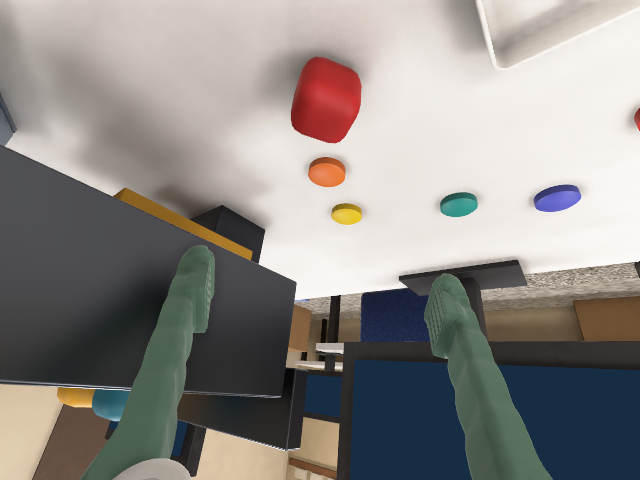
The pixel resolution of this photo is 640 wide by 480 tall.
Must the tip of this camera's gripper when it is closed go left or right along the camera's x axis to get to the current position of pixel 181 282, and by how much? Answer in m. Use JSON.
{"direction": "left", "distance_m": 0.065}

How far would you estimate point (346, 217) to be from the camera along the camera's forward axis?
42.3cm

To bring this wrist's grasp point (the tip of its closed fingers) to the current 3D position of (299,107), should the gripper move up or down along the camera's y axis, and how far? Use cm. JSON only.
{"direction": "up", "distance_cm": 12.6}

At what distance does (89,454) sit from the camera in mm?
2580

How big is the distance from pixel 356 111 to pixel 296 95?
0.05 meters

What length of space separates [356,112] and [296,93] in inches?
1.88

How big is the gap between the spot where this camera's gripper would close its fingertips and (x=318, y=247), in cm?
37.8

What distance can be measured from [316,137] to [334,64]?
5.4 centimetres

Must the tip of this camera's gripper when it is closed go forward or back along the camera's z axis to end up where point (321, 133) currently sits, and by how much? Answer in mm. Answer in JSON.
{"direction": "forward", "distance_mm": 62}

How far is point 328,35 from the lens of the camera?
217mm

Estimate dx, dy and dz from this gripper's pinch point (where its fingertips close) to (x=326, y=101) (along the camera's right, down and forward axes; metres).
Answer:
(0.003, -0.126, 0.038)

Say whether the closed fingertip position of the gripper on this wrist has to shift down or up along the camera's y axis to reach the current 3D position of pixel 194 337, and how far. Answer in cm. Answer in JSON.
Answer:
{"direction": "down", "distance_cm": 3.3}

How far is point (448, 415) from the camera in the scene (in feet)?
1.66

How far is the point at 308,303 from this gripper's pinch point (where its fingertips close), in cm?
392.7

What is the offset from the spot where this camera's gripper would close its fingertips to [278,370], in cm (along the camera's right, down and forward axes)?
(-3.3, 7.3, 5.0)

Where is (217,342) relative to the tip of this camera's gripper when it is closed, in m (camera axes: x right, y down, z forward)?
(-0.068, 0.040, 0.014)

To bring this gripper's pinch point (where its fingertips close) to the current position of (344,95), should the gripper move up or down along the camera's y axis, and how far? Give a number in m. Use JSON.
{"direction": "up", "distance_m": 0.131}

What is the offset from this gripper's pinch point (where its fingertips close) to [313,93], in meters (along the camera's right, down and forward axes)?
(-0.007, -0.130, 0.035)

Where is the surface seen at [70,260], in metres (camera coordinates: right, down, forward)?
(-0.117, 0.010, 0.138)

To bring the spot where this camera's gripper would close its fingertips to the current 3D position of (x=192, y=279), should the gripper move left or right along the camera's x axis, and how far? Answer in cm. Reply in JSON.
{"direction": "left", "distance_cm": 6.0}
